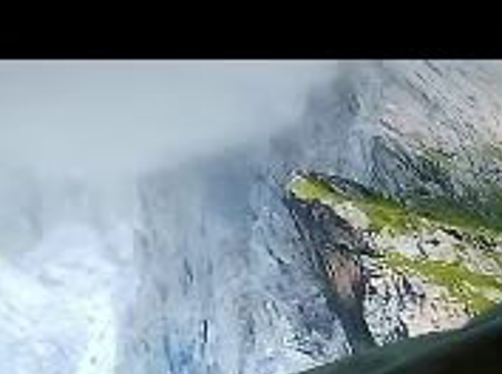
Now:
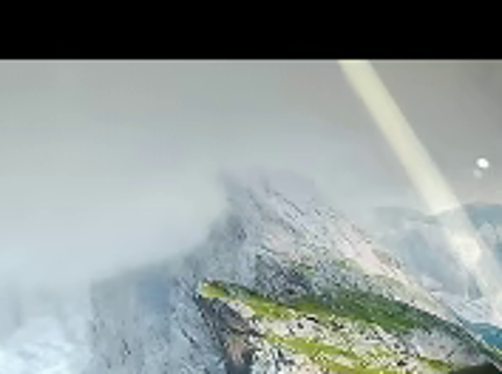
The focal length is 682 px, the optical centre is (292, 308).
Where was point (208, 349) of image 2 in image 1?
[303, 276]
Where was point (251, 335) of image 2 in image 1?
[364, 256]
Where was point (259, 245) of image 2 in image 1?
[378, 120]
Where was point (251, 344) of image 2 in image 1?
[364, 268]
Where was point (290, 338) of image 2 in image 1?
[421, 261]
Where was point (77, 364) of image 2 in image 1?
[121, 294]
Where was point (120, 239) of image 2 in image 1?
[179, 110]
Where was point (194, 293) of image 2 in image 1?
[284, 191]
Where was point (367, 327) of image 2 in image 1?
out of view
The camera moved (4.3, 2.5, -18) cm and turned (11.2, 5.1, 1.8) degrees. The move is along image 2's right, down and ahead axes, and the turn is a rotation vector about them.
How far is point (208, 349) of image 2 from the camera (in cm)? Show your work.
Match in image 1: (303, 276)
Lens distortion: small
With the camera's turn undone = (303, 276) rotated by (-11.2, -5.1, -1.8) degrees = (243, 411)
Parallax in y = 411 − 349 = 62 px
Pixels from centre = 411 − 308 = 103 px
Depth = (focal length × move down − pixels from centre × move ahead) ÷ parallax = (682 × 2.5 − 103 × (-18)) ÷ 62 = (1705 − (-1854)) ÷ 62 = 3559 ÷ 62 = 57.4 cm
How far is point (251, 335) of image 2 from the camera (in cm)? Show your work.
Match in image 1: (364, 256)
Lens distortion: small
With the camera's turn undone = (364, 256) rotated by (-11.2, -5.1, -1.8) degrees = (303, 389)
Parallax in y = 389 − 335 = 54 px
Pixels from centre = 389 − 308 = 81 px
Depth = (focal length × move down − pixels from centre × move ahead) ÷ parallax = (682 × 2.5 − 81 × (-18)) ÷ 54 = (1705 − (-1458)) ÷ 54 = 3163 ÷ 54 = 58.6 cm
